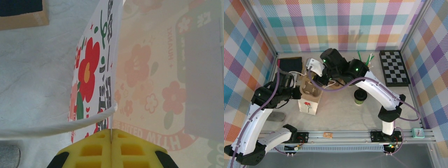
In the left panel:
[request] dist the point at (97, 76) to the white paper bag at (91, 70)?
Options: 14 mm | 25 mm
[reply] 25 mm
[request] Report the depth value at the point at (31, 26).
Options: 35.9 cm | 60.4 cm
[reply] 35.9 cm
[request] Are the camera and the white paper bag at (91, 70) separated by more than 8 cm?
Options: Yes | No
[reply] Yes
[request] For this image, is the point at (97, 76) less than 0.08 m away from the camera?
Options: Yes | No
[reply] No
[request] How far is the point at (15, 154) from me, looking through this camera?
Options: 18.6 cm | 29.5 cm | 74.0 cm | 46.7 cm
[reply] 29.5 cm
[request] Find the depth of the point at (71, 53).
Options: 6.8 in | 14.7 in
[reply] 14.7 in
